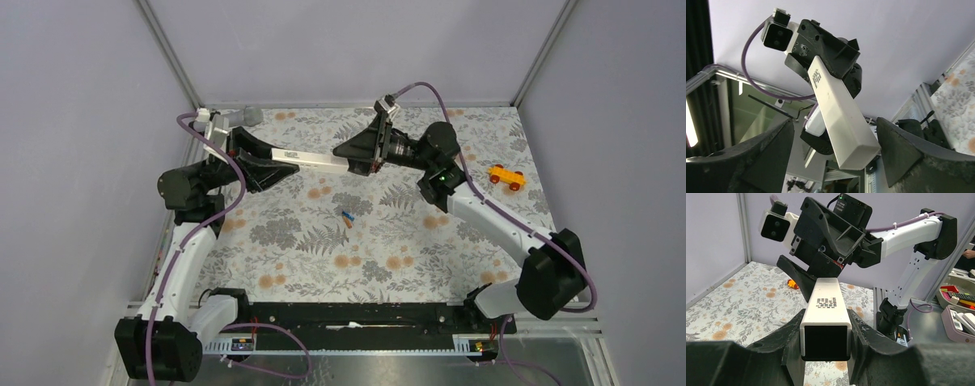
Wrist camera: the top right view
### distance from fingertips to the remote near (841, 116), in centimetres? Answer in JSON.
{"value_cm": 0.8}

